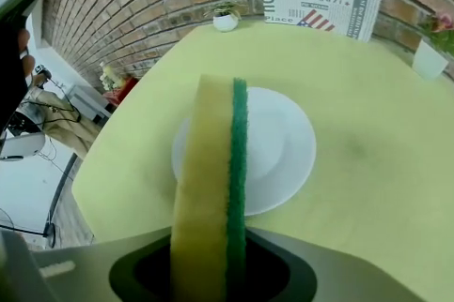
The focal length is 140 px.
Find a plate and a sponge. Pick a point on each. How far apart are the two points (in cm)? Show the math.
Plate: at (282, 141), depth ≈ 13.8 cm
Sponge: at (209, 227), depth ≈ 7.8 cm
Offset across the image ≈ 9.3 cm
Depth offset = 13.8 - 7.8 = 6.0 cm
Straight-line distance = √(offset across the image² + depth offset²) = √(9.3² + 6.0²) = 11.1 cm
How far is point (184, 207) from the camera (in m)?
0.083
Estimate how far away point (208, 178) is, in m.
0.090
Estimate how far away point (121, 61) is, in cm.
73.6
